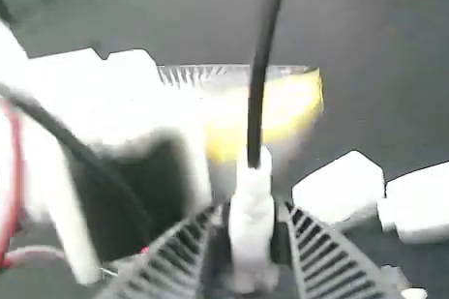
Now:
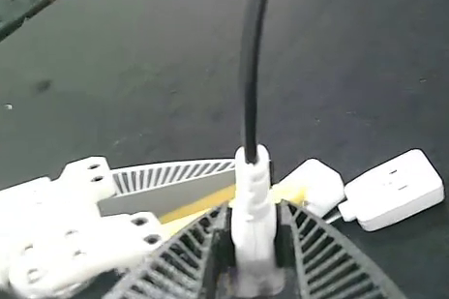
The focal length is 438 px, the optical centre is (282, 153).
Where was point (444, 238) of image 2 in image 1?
out of view
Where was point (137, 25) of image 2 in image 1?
[192, 6]
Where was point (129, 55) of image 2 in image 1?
[180, 33]
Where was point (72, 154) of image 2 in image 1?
hidden
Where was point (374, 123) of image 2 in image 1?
[424, 127]
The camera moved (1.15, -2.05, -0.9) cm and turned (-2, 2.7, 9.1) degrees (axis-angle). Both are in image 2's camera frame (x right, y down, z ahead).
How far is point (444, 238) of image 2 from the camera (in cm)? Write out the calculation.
In image 1: out of view, so can't triangulate
Depth by eye ≈ 24.1 cm
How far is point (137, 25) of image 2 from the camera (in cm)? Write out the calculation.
In image 1: (192, 6)
Lens distortion: small
Without the rotation = (192, 6) rotated by (2, -2.7, -9.1) degrees = (145, 5)
Disparity in y = 5 − 25 = -20 px
Pixels from centre = 5 − 153 = -148 px
Depth = (focal length × move down − pixels from centre × move ahead) ÷ disparity = (438 × (-2.05) − (-148) × (-0.9)) ÷ (-20) = (-897.9 − 133.2) ÷ (-20) = -1031.1 ÷ (-20) = 51.6 cm
